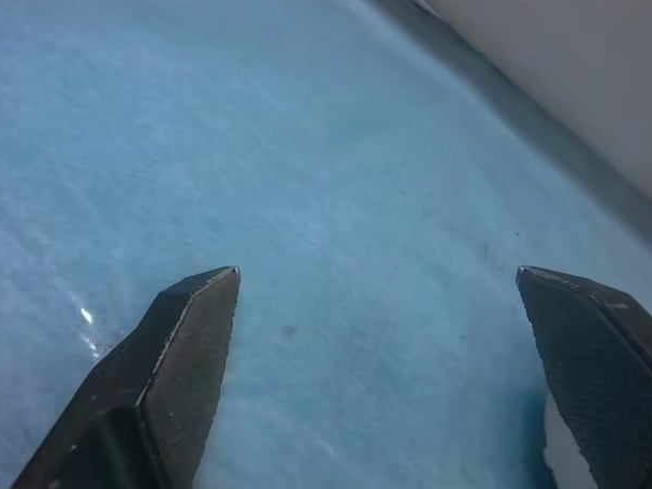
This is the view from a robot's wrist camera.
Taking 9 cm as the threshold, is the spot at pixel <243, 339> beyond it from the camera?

Yes.

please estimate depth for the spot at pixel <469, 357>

17 cm.

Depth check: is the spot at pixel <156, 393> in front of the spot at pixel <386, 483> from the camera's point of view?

Yes.

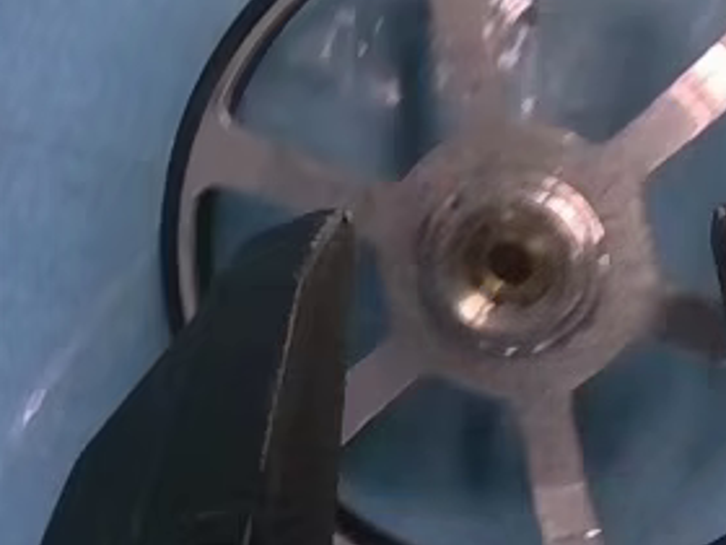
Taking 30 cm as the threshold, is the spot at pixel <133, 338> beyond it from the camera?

No.

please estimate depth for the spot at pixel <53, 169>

15 cm.

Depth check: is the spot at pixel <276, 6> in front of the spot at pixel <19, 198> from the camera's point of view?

Yes.

